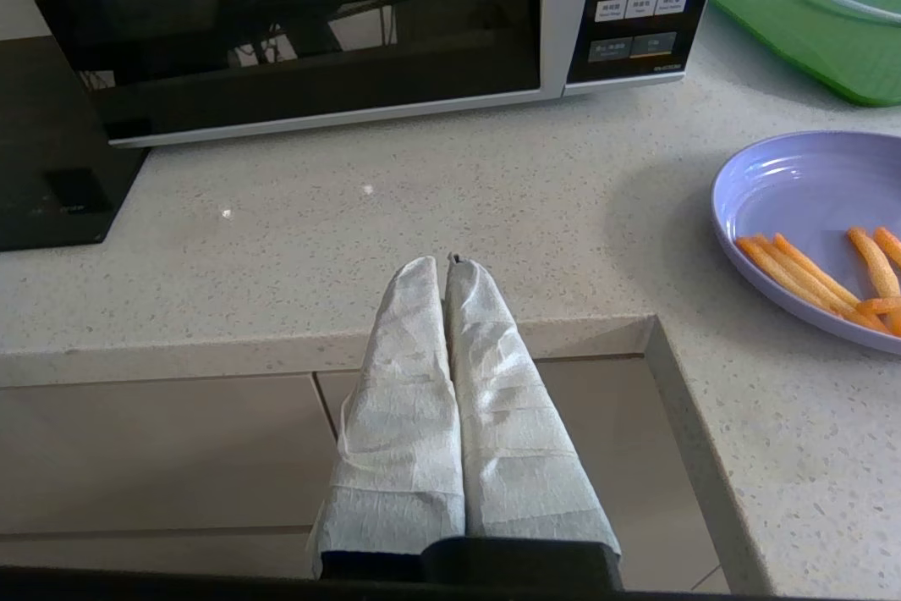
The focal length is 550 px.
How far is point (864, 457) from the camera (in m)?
0.254
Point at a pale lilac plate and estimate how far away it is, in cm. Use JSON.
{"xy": [814, 183], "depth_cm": 36.9}
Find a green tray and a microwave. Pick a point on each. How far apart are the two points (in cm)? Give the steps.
Green tray: pixel (878, 64), depth ≈ 42.5 cm
Microwave: pixel (198, 70), depth ≈ 43.6 cm
Difference across the image ≈ 54.1 cm
Depth difference = 43.6 - 42.5 = 1.1 cm
Straight-line distance = sqrt(difference across the image^2 + depth difference^2) = sqrt(54.1^2 + 1.1^2) = 54.1 cm
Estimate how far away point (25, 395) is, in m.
0.395
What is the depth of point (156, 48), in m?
0.421
